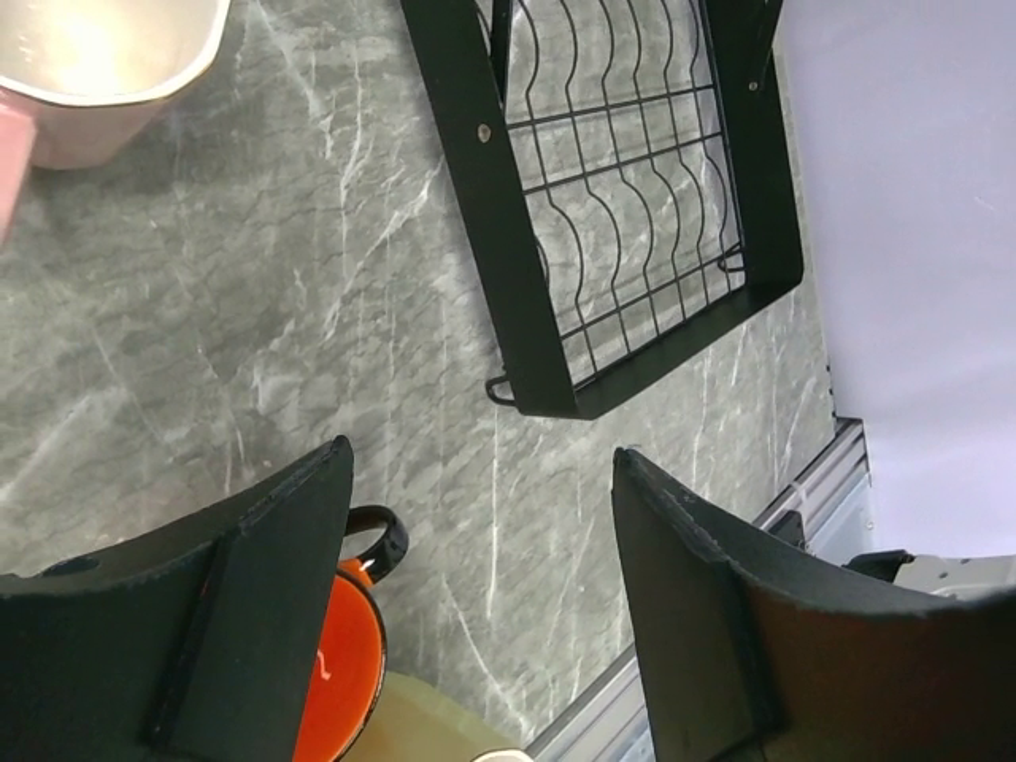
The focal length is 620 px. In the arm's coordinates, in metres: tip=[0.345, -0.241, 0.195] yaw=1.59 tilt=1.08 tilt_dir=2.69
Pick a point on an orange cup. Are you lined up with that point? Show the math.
Orange cup: pixel (342, 667)
Where the gripper would land if lowered vertically: (242, 427)
Error right in the image ≈ 0.020 m
Error up in the image ≈ -0.093 m
Image right, in the arm's axes = (cos(yaw), sin(yaw)) = (cos(1.59), sin(1.59)) = (-0.019, 1.000)
Image up, in the arm's axes = (-sin(yaw), cos(yaw)) = (-1.000, -0.019)
Move = error right × image right + error up × image up = 0.020 × (-0.019, 1.000) + (-0.093) × (-1.000, -0.019) = (0.093, 0.022) m
Target = tip + move = (0.345, -0.241) + (0.093, 0.022) = (0.438, -0.219) m
Length of the move = √(0.093² + 0.022²) = 0.096 m
Lined up (within 0.02 m)? 0.096 ≥ 0.02, so no
